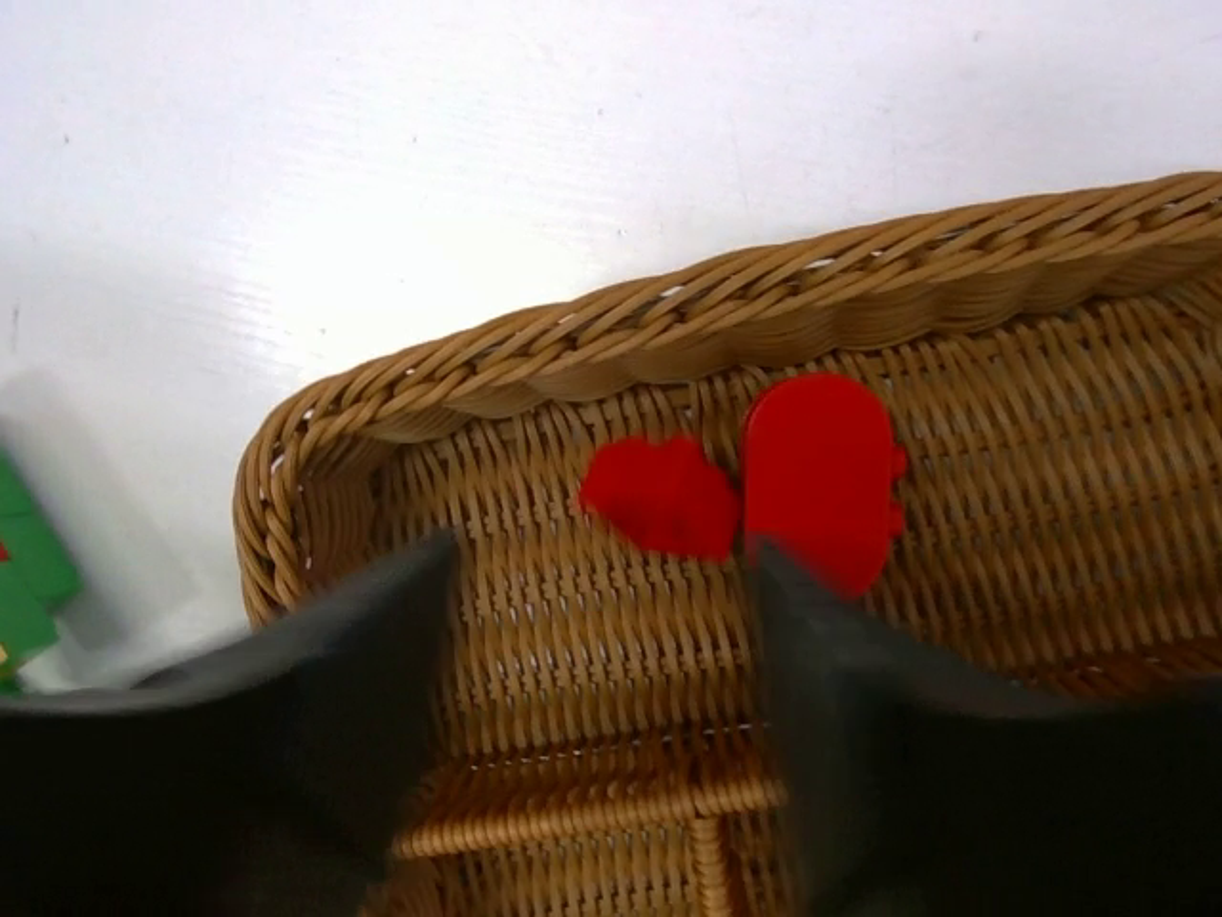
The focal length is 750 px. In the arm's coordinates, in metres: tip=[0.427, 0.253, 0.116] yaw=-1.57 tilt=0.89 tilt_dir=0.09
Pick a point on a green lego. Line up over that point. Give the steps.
Green lego: pixel (41, 577)
Where the gripper would land: (636, 522)
Offset right in the picture: about -0.203 m
Offset up in the picture: about -0.022 m
Picture right, in the arm's axes = (cos(yaw), sin(yaw)) = (cos(-1.57), sin(-1.57)) = (0.001, -1.000)
Picture up, in the arm's axes = (-sin(yaw), cos(yaw)) = (1.000, 0.001)
Move = offset right * picture right + offset up * picture up = -0.203 * (0.001, -1.000) + (-0.022) * (1.000, 0.001) = (-0.022, 0.203) m
Goal = tip + move = (0.427, 0.253) + (-0.022, 0.203) = (0.405, 0.456) m
Distance to move = sqrt((-0.022)^2 + 0.203^2) = 0.204 m
Lined up to begin with (within 0.02 m)? 0.204 >= 0.02, so no
